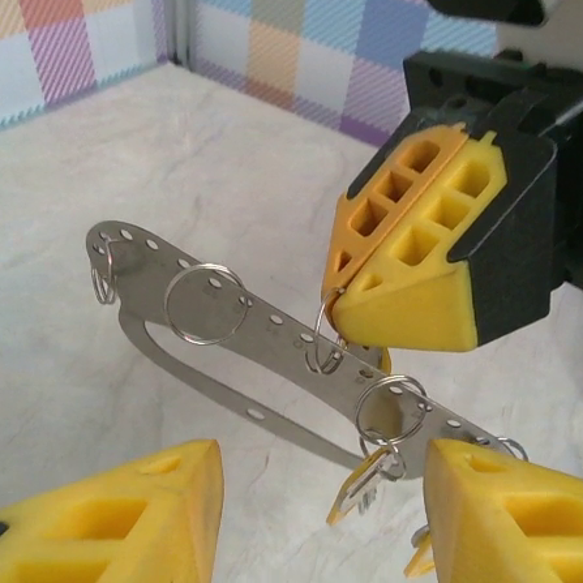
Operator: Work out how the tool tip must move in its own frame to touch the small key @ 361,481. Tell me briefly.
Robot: You'd move 1.2 cm right, 4.6 cm down and 3.8 cm forward.
